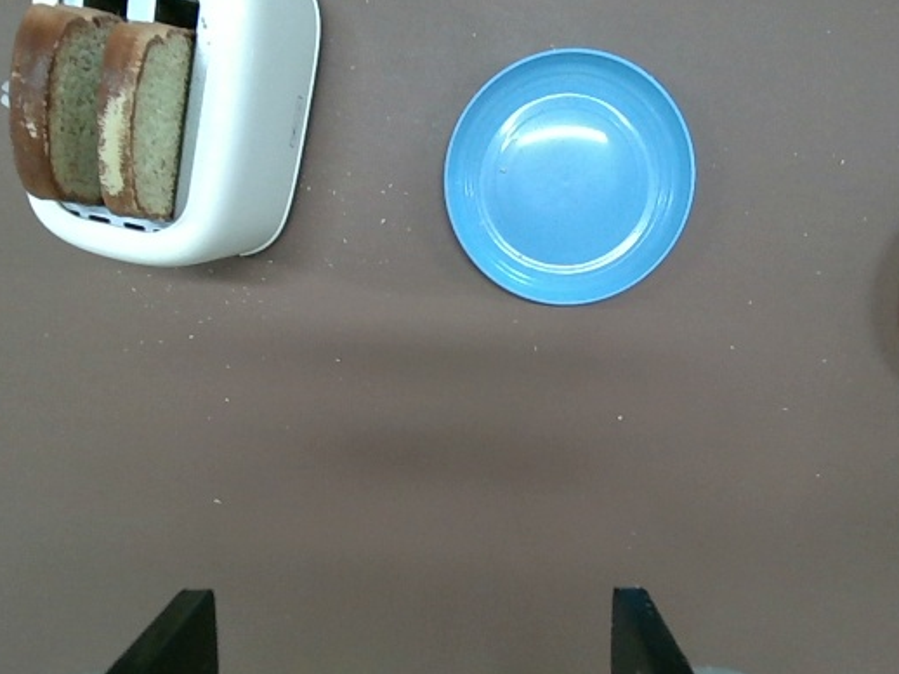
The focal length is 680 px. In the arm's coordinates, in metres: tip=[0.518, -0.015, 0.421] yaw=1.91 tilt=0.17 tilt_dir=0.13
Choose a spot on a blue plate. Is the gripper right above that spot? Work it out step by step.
Blue plate: pixel (570, 162)
Going straight down, the gripper lands at: (464, 294)
Gap right in the picture ≈ 0.088 m
Gap up in the picture ≈ 0.108 m
Picture right, in the arm's axes = (cos(yaw), sin(yaw)) = (cos(1.91), sin(1.91)) = (-0.333, 0.943)
Picture up, in the arm's axes = (-sin(yaw), cos(yaw)) = (-0.943, -0.333)
Move = gap right * picture right + gap up * picture up = 0.088 * (-0.333, 0.943) + 0.108 * (-0.943, -0.333) = (-0.131, 0.047) m
Target = tip + move = (0.518, -0.015) + (-0.131, 0.047) = (0.387, 0.032) m
Distance to move = sqrt((-0.131)^2 + 0.047^2) = 0.139 m
Lined up (within 0.02 m)? 0.139 >= 0.02, so no
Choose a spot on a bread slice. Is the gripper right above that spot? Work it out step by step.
Bread slice: pixel (150, 54)
Going straight down, the gripper lands at: (464, 294)
Gap right in the picture ≈ -0.152 m
Gap up in the picture ≈ 0.163 m
Picture right, in the arm's axes = (cos(yaw), sin(yaw)) = (cos(1.91), sin(1.91)) = (-0.333, 0.943)
Picture up, in the arm's axes = (-sin(yaw), cos(yaw)) = (-0.943, -0.333)
Move = gap right * picture right + gap up * picture up = -0.152 * (-0.333, 0.943) + 0.163 * (-0.943, -0.333) = (-0.103, -0.198) m
Target = tip + move = (0.518, -0.015) + (-0.103, -0.198) = (0.415, -0.213) m
Distance to move = sqrt((-0.103)^2 + (-0.198)^2) = 0.223 m
Lined up (within 0.02 m)? 0.223 >= 0.02, so no
